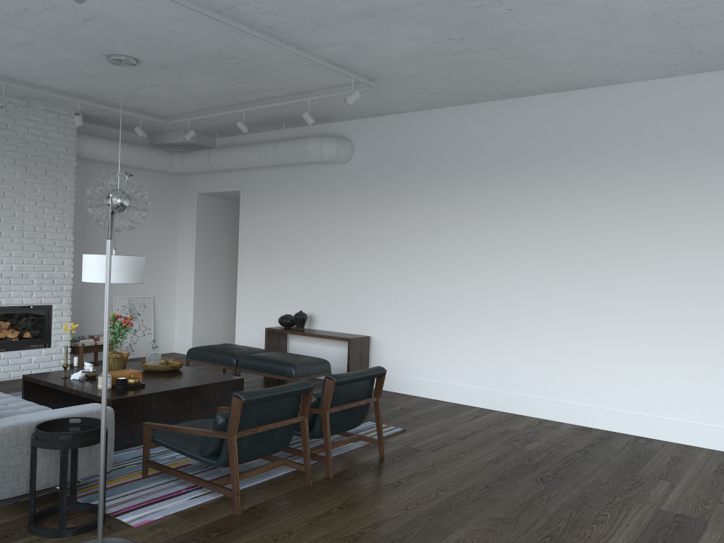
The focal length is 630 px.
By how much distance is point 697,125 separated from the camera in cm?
544

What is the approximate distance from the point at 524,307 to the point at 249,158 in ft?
13.2

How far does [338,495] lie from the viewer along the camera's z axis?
156 inches

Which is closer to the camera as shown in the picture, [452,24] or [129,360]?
[452,24]

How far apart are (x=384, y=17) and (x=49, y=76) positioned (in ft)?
12.2

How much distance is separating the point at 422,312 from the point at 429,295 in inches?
8.4

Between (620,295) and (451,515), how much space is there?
3048 mm

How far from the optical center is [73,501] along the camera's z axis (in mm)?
3573

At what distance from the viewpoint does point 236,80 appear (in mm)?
6150

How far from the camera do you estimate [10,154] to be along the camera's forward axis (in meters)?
7.06

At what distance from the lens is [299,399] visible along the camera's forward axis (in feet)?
13.5

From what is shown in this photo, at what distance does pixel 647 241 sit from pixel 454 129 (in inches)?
91.9

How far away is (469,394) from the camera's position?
21.9ft

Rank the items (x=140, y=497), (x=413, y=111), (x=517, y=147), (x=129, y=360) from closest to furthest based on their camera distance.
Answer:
1. (x=140, y=497)
2. (x=517, y=147)
3. (x=413, y=111)
4. (x=129, y=360)

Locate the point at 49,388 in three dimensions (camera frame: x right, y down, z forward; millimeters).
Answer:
(-2775, 1040, 5573)

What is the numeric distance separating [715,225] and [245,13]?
420cm

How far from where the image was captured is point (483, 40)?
484 centimetres

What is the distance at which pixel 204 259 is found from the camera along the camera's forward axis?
9.57 meters

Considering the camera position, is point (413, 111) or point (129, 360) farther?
point (129, 360)

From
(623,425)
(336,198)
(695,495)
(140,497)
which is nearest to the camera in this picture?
(140,497)

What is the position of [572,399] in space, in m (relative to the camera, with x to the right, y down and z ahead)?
(2.03, 1.24, 6.05)

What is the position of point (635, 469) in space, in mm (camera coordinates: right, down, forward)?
(2060, 1486, 4714)

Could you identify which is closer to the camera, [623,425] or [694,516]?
[694,516]
